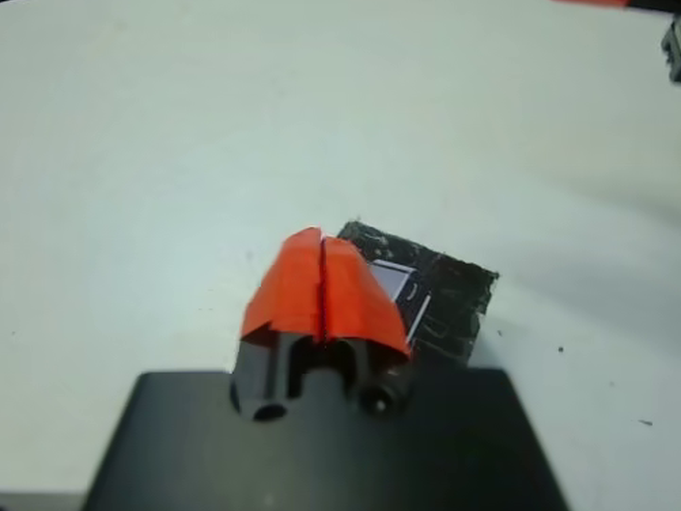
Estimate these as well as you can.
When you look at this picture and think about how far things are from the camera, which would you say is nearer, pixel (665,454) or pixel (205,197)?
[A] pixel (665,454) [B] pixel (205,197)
[A] pixel (665,454)
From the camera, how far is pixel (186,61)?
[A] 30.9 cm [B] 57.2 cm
[A] 30.9 cm
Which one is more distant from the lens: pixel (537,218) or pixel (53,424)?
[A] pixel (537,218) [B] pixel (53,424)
[A] pixel (537,218)
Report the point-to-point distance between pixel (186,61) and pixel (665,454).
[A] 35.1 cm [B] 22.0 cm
[A] 35.1 cm
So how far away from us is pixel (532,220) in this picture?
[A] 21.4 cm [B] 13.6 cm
[A] 21.4 cm
